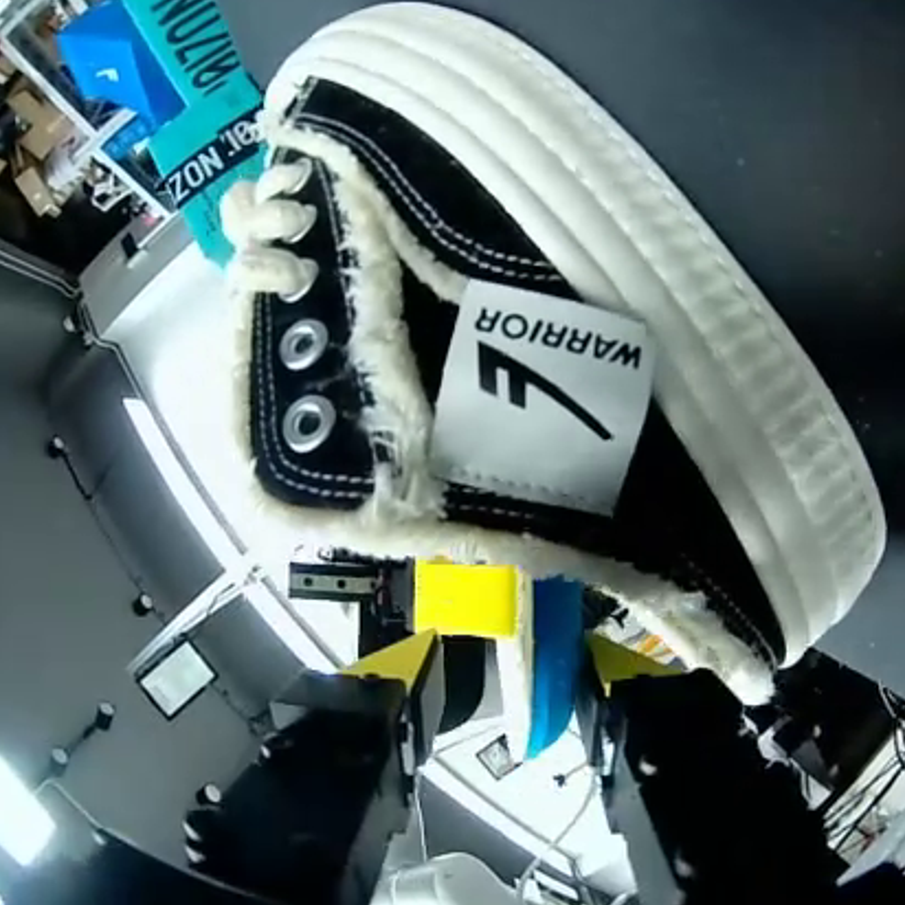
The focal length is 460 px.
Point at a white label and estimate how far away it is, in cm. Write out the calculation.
Location: (545, 381)
Opposite edges: (442, 376), (643, 422)
Apparent size = √((643 - 442)² + (422 - 376)²) = 206 px
Real size ≈ 3.8 cm
Depth = focal length × real size / apparent size = 460 × 3.8 / 206 = 8.5 cm
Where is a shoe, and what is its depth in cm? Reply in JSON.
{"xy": [506, 356], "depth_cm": 8.1}
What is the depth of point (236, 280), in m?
0.094
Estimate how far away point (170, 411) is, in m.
2.894
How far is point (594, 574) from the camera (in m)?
0.085
